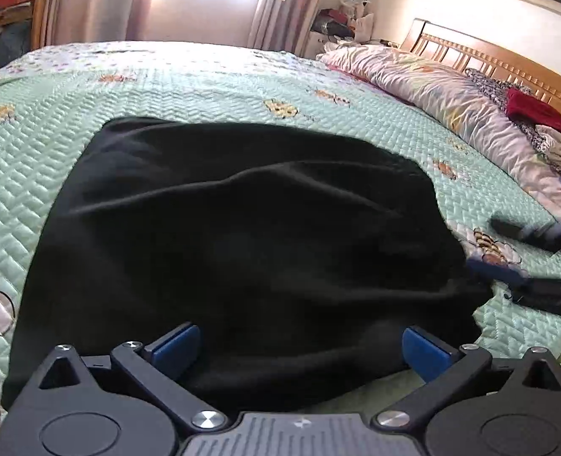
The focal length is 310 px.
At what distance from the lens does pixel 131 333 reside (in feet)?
0.442

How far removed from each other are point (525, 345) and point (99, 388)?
35.2 centimetres

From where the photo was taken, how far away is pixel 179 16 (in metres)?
1.898

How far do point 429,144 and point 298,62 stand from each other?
975mm

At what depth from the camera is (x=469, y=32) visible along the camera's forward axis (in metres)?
1.401

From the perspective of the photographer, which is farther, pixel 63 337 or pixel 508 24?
pixel 508 24

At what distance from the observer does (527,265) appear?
0.369 metres

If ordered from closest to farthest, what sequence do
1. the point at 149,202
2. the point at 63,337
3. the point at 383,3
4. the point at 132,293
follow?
the point at 63,337 < the point at 132,293 < the point at 149,202 < the point at 383,3

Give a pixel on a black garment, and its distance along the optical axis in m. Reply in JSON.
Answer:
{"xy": [235, 223], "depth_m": 0.201}

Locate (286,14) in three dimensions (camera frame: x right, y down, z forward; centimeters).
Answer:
(1.8, -173.5, 213.1)

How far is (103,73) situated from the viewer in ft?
2.186

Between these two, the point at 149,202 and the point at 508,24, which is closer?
the point at 149,202

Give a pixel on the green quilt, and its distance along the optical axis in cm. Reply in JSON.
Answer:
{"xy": [171, 88], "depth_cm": 60.1}

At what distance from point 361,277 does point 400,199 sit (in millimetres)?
98

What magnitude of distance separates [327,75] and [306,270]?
1.257 metres

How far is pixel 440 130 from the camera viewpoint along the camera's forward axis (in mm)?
953

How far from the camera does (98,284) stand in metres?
0.145

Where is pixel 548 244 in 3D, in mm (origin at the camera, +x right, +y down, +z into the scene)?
(162, 6, 141)

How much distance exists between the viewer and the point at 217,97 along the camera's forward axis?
1.969 feet
